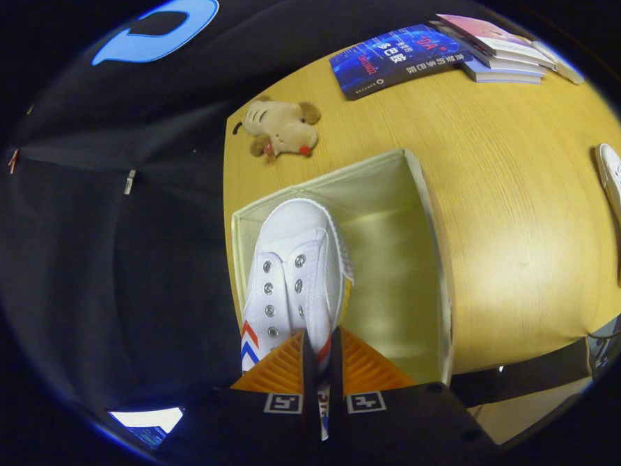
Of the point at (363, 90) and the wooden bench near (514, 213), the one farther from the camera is the point at (363, 90).
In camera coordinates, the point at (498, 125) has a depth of 8.5 inches.
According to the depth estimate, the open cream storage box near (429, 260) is 10.8 inches from the camera.
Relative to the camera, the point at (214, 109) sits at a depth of 26.4 inches.
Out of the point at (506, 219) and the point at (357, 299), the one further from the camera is the point at (357, 299).
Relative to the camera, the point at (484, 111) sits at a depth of 9.0 inches.
